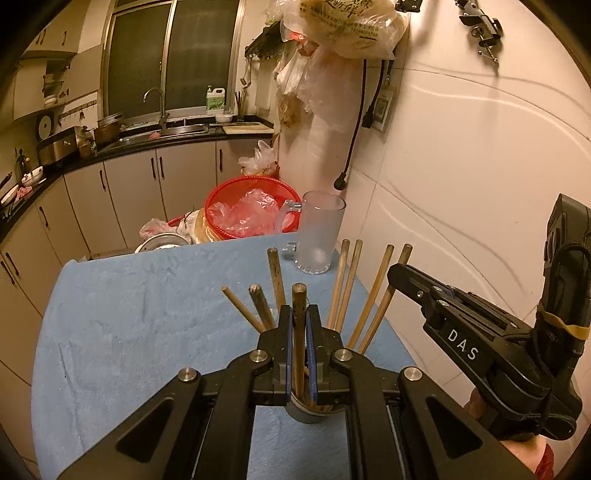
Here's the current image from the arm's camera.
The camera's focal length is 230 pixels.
What's the distance to pixel column 389, row 363 from the camera position? Roughly is fine.
=> 32 centimeters
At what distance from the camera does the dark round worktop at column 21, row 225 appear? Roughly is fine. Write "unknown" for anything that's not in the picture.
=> unknown
How far is it from pixel column 457, row 164 over to pixel column 453, row 140? Roughly is fine.
=> 4 centimeters
Give me the depth of the blue-clothed worktop at column 148, row 314. Roughly is fine. Write "unknown" for anything that's not in the picture.
=> 32 centimeters
